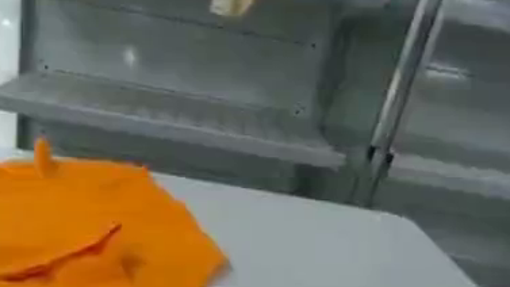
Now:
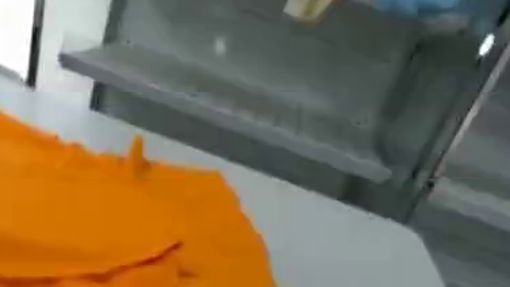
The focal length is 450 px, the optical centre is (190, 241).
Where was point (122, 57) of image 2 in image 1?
[42, 85]
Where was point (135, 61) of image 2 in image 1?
[58, 87]
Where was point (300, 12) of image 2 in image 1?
[228, 10]
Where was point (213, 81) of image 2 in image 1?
[144, 95]
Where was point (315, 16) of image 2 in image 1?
[242, 12]
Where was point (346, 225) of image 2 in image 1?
[341, 226]
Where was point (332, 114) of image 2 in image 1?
[269, 108]
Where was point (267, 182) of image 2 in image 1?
[244, 195]
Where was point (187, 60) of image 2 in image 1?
[112, 77]
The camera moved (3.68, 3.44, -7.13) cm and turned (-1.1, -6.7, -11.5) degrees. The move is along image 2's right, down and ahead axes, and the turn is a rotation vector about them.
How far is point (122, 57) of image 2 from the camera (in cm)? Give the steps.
Match in image 1: (42, 85)
Lens distortion: small
Corrected for the turn = (42, 85) rotated by (1.1, 6.7, 11.5) degrees = (131, 59)
Parallax in x = 131 - 122 = 9 px, too small to triangulate
Depth by eye ~ 130.8 cm
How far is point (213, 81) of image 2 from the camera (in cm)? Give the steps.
Match in image 1: (144, 95)
Lens distortion: small
Corrected for the turn = (144, 95) rotated by (1.1, 6.7, 11.5) degrees = (227, 85)
Parallax in x = 227 - 213 = 14 px
Pixels from centre = 227 - 190 = 37 px
Depth = (focal length * move right - pixels from centre * move ahead) / parallax = (450 * 3.68 - 37 * (-7.13)) / 14 = (1656 - (-263.81)) / 14 = 1919.81 / 14 = 137.1 cm
